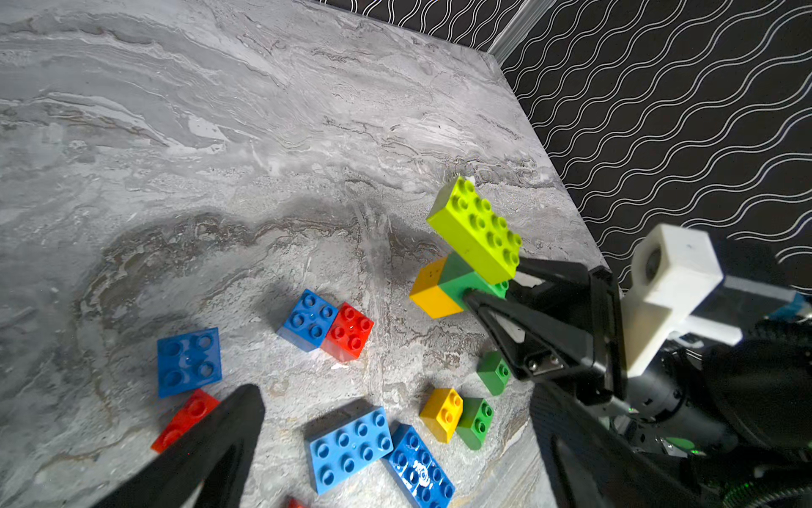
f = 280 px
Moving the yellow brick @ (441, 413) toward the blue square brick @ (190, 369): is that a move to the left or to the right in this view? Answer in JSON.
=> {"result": "left"}
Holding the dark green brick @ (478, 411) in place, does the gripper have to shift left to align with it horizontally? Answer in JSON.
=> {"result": false}
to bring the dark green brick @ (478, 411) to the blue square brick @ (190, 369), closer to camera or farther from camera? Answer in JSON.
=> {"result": "closer"}
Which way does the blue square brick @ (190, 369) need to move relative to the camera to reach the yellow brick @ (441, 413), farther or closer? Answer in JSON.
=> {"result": "farther"}
